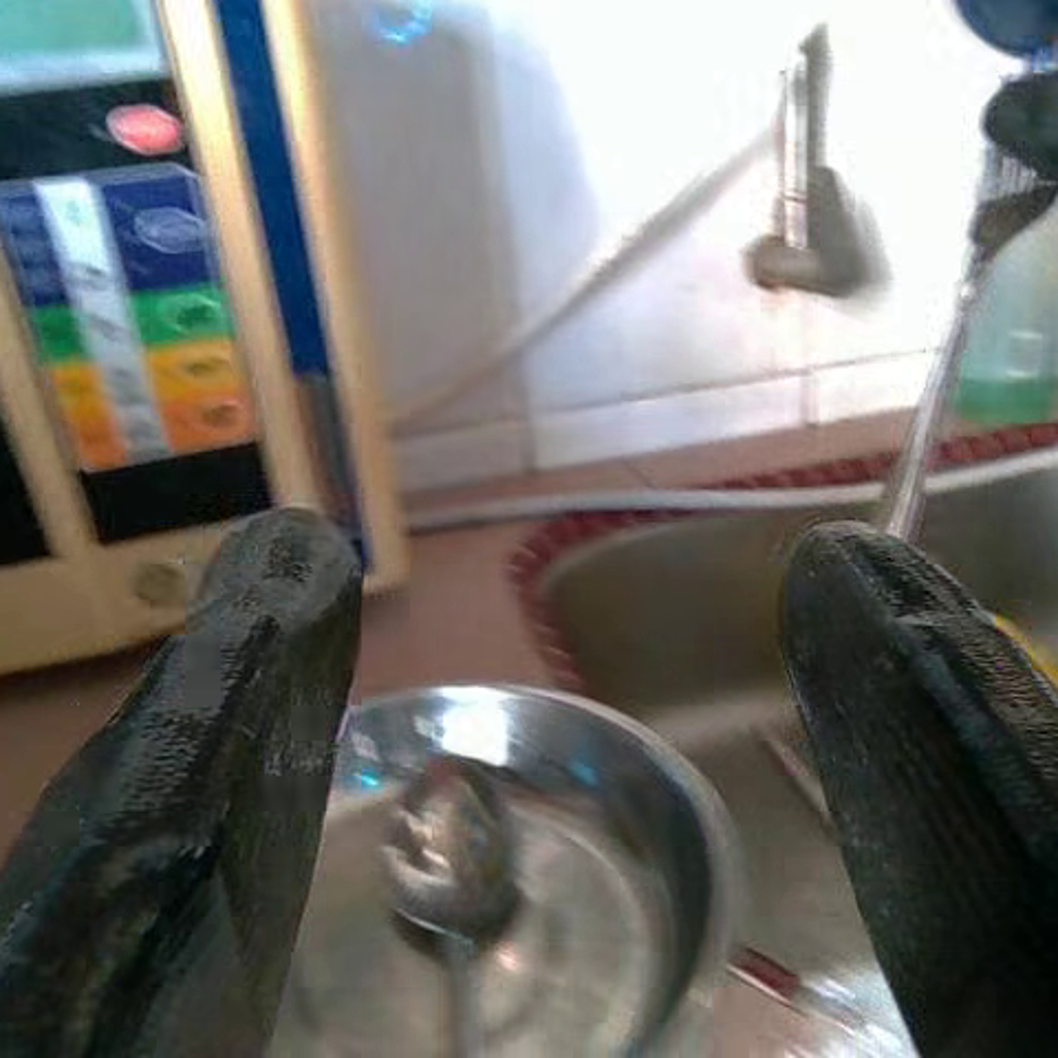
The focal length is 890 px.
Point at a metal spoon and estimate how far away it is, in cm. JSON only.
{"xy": [450, 847], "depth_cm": 25.4}
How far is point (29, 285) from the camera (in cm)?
30.7
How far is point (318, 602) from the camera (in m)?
0.08
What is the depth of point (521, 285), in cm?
51.7
